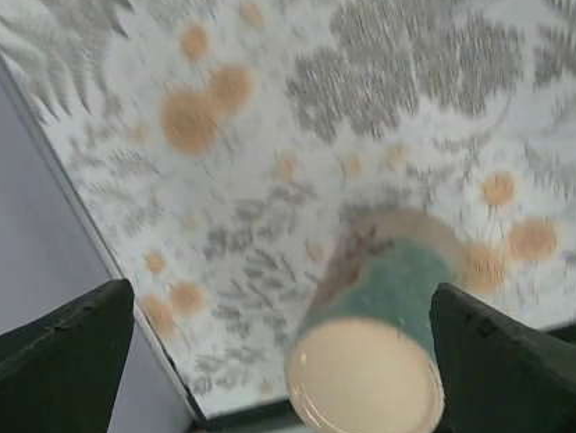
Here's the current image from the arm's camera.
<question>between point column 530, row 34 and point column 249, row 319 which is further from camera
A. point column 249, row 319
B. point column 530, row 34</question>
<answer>A. point column 249, row 319</answer>
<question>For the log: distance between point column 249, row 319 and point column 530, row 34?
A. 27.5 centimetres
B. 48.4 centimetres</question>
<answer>A. 27.5 centimetres</answer>
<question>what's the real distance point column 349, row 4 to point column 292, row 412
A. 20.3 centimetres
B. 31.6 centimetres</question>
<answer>B. 31.6 centimetres</answer>
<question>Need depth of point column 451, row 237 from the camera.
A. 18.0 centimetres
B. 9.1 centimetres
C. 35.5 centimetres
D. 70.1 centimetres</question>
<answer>C. 35.5 centimetres</answer>
